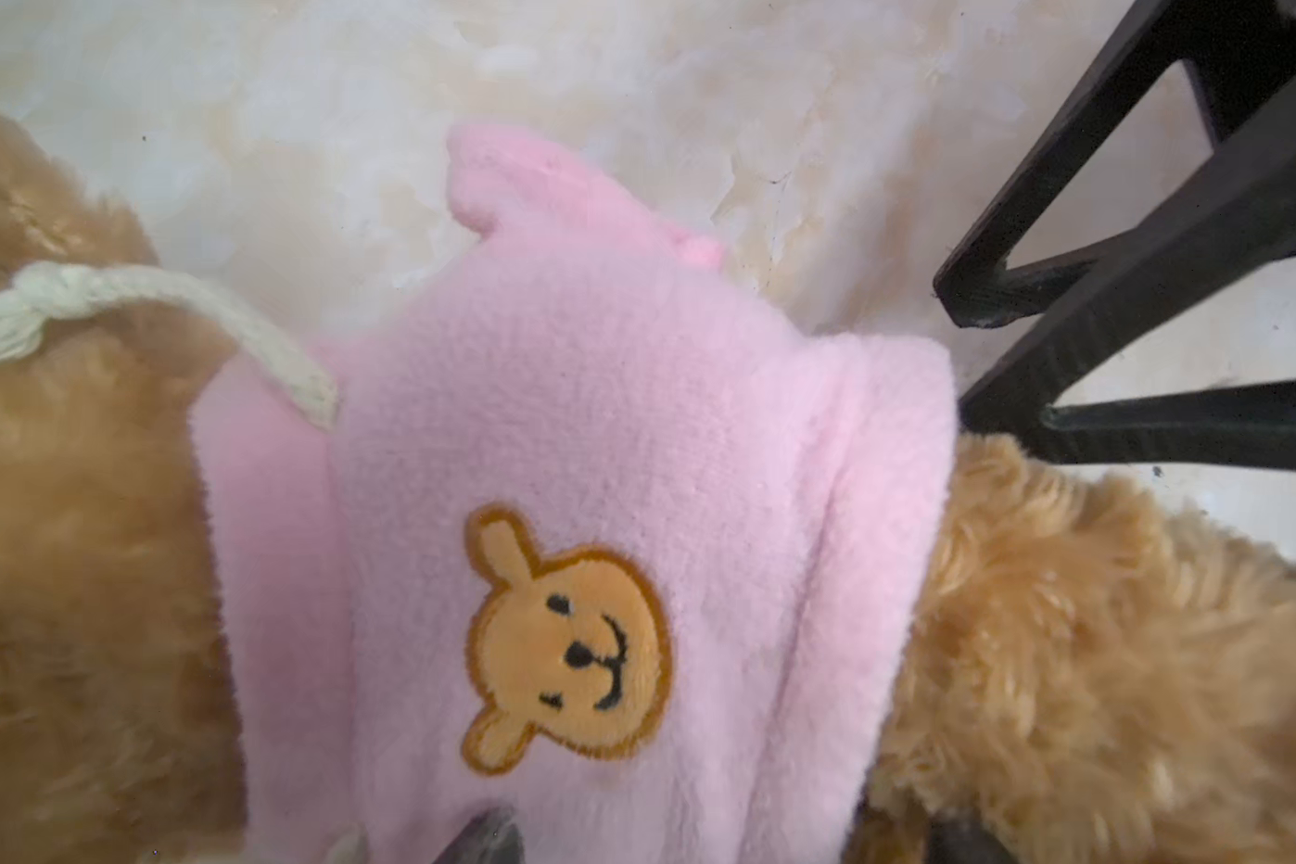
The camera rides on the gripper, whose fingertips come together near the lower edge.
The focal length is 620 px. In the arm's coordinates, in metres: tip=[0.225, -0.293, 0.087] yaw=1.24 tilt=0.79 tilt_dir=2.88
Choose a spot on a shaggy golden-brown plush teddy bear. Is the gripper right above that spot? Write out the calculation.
Shaggy golden-brown plush teddy bear: pixel (1276, 762)
Going straight down, the gripper lands at: (710, 849)
Gap right in the picture ≈ 0.070 m
Gap up in the picture ≈ 0.012 m
Picture right, in the arm's axes = (cos(yaw), sin(yaw)) = (cos(1.24), sin(1.24)) = (0.325, 0.946)
Picture up, in the arm's axes = (-sin(yaw), cos(yaw)) = (-0.946, 0.325)
Move = gap right * picture right + gap up * picture up = 0.070 * (0.325, 0.946) + 0.012 * (-0.946, 0.325) = (0.011, 0.070) m
New position = tip + move = (0.225, -0.293) + (0.011, 0.070) = (0.236, -0.223) m
Length of the move = sqrt(0.011^2 + 0.070^2) = 0.071 m
Lined up (within 0.02 m)? 0.071 >= 0.02, so no
